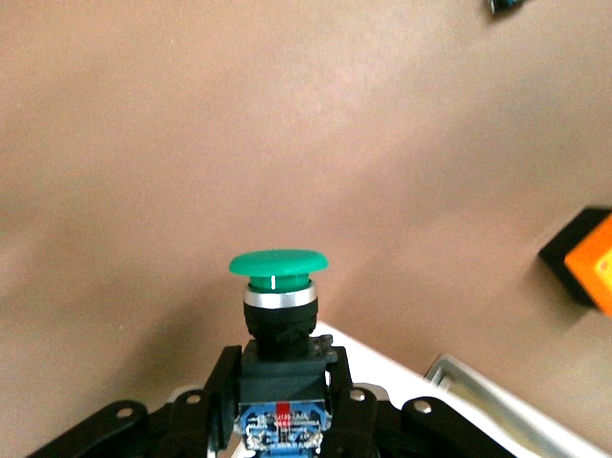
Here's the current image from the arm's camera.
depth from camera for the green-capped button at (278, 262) Depth: 5.3 inches.
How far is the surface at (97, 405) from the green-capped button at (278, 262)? It's about 11.6 inches.
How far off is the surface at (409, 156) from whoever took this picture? The camera is 13.2 inches from the surface at (409, 156).
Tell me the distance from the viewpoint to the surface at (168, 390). Looks like 13.0 inches.
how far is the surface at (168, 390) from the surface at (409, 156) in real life approx 11.9 inches
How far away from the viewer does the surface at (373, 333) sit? Estimated at 13.8 inches.
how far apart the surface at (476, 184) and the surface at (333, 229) 5.7 inches or so.
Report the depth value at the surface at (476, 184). It's roughly 13.7 inches from the lens.
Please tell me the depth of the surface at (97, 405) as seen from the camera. 12.7 inches from the camera.
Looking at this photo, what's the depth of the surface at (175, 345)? That's 12.8 inches.
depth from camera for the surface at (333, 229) Maybe 13.1 inches.
